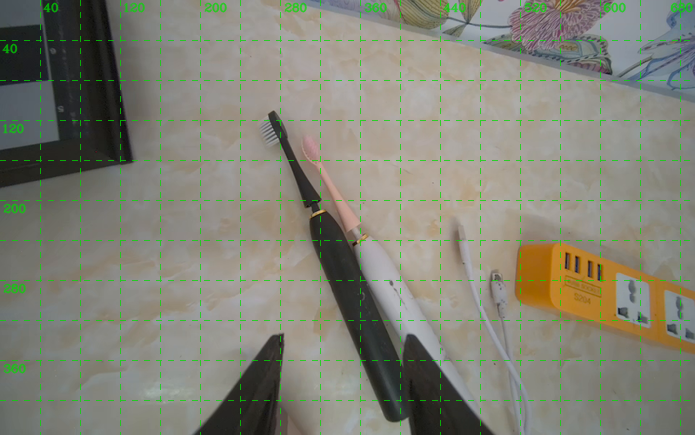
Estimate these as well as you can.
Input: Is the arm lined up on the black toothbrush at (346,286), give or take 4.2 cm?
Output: yes
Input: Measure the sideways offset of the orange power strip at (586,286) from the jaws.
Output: right 18.8 cm
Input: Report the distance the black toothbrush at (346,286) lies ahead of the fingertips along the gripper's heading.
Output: 6.2 cm
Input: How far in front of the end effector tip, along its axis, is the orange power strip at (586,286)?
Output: 8.1 cm
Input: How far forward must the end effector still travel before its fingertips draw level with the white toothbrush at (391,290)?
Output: 6.5 cm
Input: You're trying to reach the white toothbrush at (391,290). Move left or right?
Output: right
